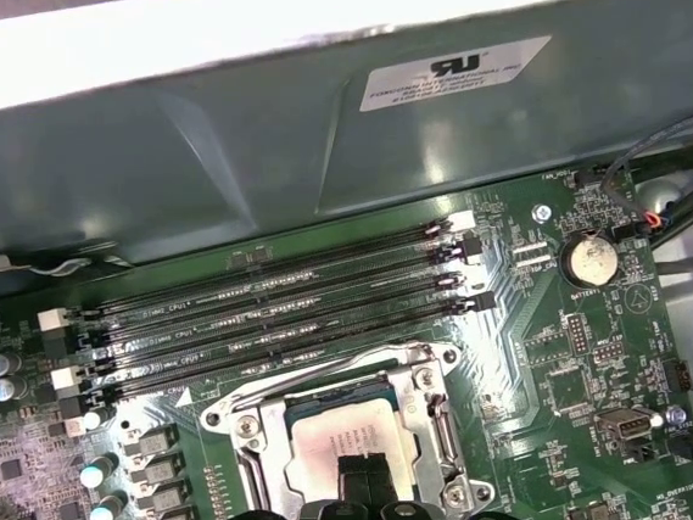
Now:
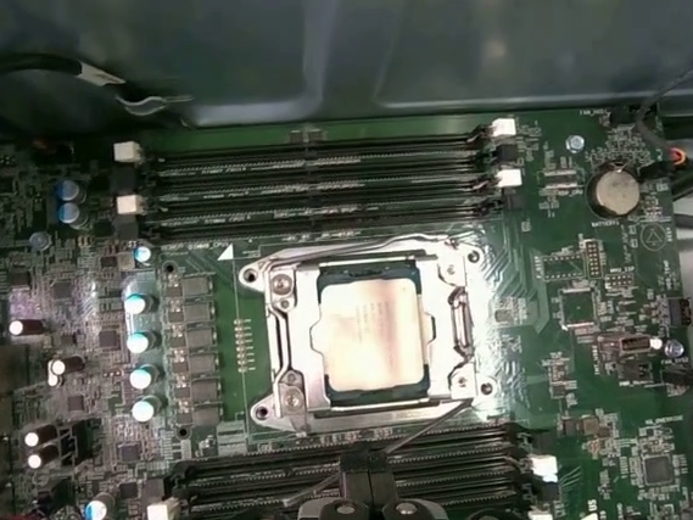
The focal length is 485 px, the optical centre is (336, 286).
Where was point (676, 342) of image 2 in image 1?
[678, 408]
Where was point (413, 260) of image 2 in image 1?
[385, 374]
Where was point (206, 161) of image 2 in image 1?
[145, 303]
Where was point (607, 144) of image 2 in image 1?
[575, 207]
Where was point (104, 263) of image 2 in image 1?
[52, 432]
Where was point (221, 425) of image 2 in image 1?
out of view
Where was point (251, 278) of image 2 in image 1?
[214, 420]
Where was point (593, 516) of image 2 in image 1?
out of view
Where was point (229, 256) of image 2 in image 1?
[187, 401]
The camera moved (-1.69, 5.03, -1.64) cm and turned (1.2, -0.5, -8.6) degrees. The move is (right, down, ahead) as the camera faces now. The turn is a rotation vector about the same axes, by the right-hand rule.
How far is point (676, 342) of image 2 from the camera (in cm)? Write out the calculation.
Same point in image 1: (678, 408)
Lens distortion: small
Corrected for the turn = (678, 408) rotated by (-1.2, 0.5, 8.6) degrees = (663, 470)
Shift in y = 470 − 342 = 128 px
Pixels from centre = 470 − 286 = 184 px
Depth = (focal length × move down − pixels from centre × move ahead) / shift = (485 × 5.03 − 184 × (-1.64)) / 128 = (2439.55 − (-301.76)) / 128 = 2741.31 / 128 = 21.4 cm
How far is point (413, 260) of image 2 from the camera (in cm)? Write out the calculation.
Same point in image 1: (385, 374)
Lens distortion: small
Corrected for the turn = (385, 374) rotated by (-1.2, 0.5, 8.6) degrees = (375, 391)
Shift in y = 391 − 260 = 131 px
Pixels from centre = 391 − 286 = 105 px
Depth = (focal length × move down − pixels from centre × move ahead) / shift = (485 × 5.03 − 105 × (-1.64)) / 131 = (2439.55 − (-172.2)) / 131 = 2611.75 / 131 = 19.9 cm
